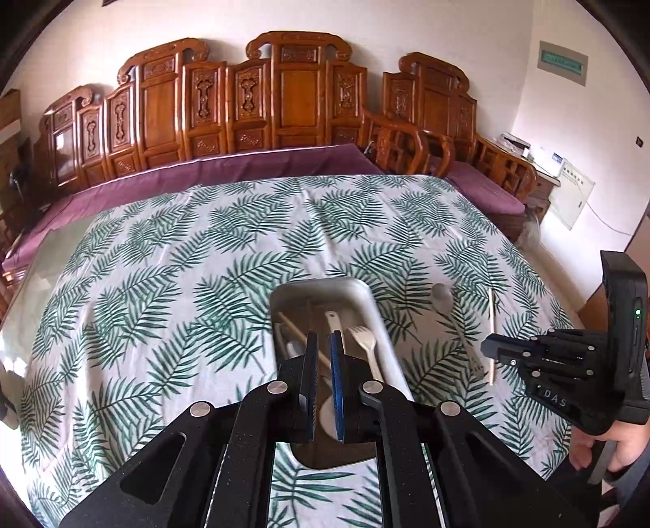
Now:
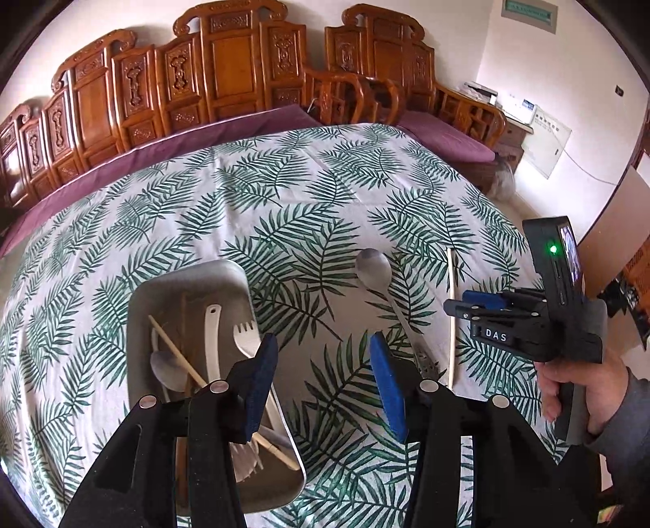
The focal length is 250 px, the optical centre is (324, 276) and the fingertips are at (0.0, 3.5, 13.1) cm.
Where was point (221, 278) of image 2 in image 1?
[343, 292]
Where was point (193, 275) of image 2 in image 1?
[321, 287]
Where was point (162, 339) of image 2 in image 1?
[294, 333]
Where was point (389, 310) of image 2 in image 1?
[452, 328]
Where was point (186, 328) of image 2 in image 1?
[313, 326]
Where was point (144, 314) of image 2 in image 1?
[274, 311]
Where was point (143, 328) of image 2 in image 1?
[271, 323]
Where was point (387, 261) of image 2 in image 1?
[451, 294]
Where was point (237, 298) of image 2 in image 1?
[348, 308]
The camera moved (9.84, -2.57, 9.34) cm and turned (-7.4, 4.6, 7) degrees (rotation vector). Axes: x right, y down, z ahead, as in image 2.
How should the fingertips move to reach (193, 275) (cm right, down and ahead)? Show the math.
Match in image 1: (321, 287)
Lens distortion: too large to triangulate
Depth by eye ≈ 21.7 cm
Right of the camera ≈ -12.5 cm
Down from the camera ≈ -0.1 cm
From the fingertips = (right, down, depth) - fingertips = (-12.5, -0.1, 21.7) - (0.0, 3.5, 13.1) = (-12.5, -3.6, 8.6) cm
Between the fingers? no
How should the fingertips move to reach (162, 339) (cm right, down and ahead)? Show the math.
Match in image 1: (294, 333)
Lens distortion: too large to triangulate
Depth by eye ≈ 20.8 cm
Right of the camera ≈ -16.3 cm
Down from the camera ≈ 6.3 cm
From the fingertips = (right, down, depth) - fingertips = (-16.3, 6.3, 20.8) - (0.0, 3.5, 13.1) = (-16.3, 2.8, 7.7) cm
Between the fingers? no
